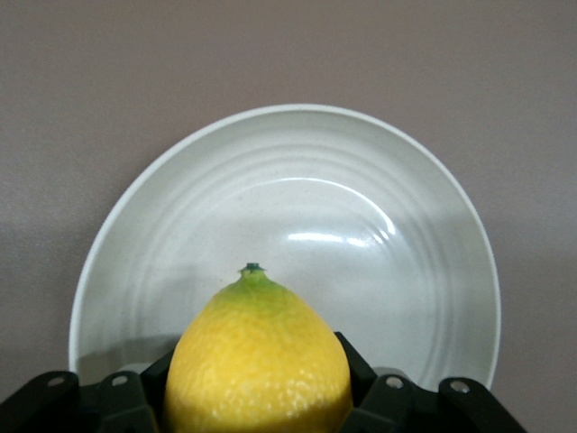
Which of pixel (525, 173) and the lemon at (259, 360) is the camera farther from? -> Pixel (525, 173)
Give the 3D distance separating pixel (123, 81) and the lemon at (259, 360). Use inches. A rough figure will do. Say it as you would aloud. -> Five inches
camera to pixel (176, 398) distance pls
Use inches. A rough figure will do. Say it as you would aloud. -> Four inches
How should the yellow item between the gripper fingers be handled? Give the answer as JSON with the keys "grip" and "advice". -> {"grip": "gentle but firm", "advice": "Hold it around its sides without squeezing hard enough to bruise the skin, and lower it slowly before letting go so it doesn't roll."}
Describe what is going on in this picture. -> A black gripper has a yellow lemon with a greenish tip between its fingers. Beyond it is a round, off-white plate with nothing else on it, resting on a plain grey-brown surface.
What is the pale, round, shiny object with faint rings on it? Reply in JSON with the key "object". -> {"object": "plate"}
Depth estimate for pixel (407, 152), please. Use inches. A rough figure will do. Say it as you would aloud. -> Seven inches
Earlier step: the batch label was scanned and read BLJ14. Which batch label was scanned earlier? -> Batch label BLJ14
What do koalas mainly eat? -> Koalas mainly eat eucalyptus leaves.
